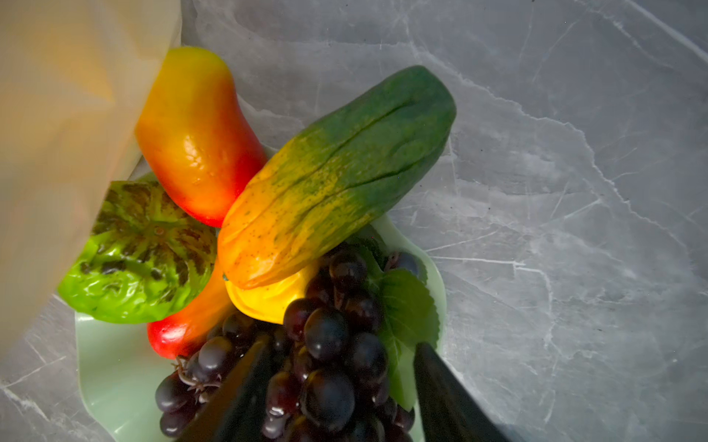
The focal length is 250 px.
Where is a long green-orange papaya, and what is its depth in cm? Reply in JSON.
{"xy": [347, 168], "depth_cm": 9.7}
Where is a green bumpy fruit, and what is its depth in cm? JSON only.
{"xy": [143, 266], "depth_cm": 11.1}
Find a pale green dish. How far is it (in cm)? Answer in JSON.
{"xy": [121, 369], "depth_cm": 16.4}
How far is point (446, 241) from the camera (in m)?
0.200
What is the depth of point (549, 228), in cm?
19.5
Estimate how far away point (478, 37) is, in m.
0.189
